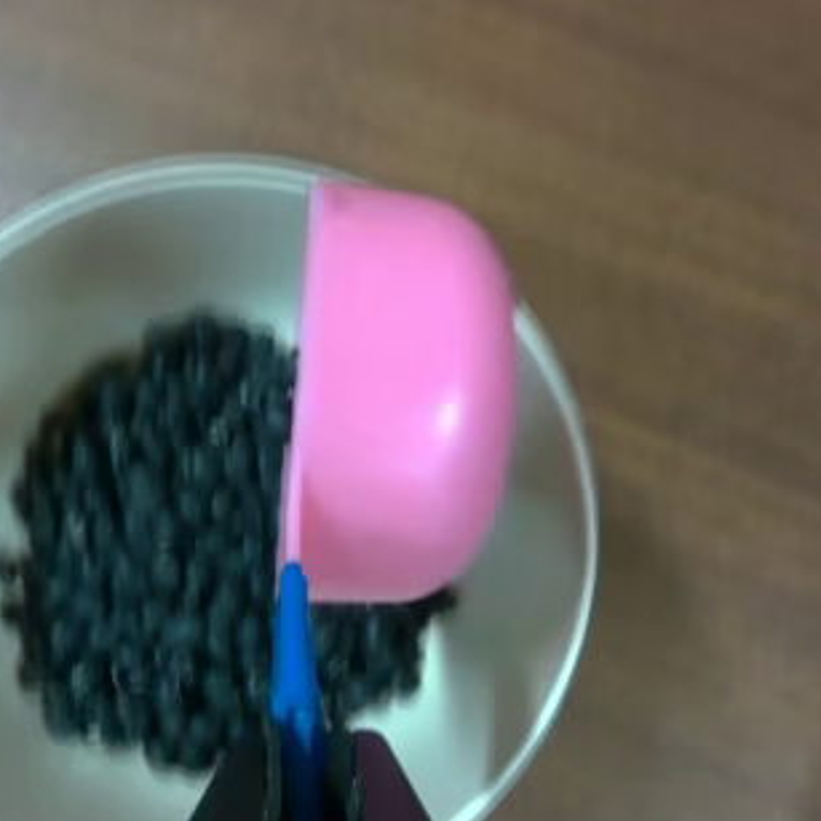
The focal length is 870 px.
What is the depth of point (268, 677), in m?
0.229
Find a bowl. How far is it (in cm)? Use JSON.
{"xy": [172, 239], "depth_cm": 22.6}
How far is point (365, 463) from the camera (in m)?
0.127
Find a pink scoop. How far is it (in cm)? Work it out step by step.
Location: (405, 391)
Opposite edges: (387, 601), (422, 198)
Size in the image = sqrt((422 - 387)^2 + (601 - 198)^2) = 405 px
True size ≈ 6.4 cm
Depth = focal length * true size / size in the image = 870 * 6.4 / 405 = 13.7 cm
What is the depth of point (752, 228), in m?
0.315
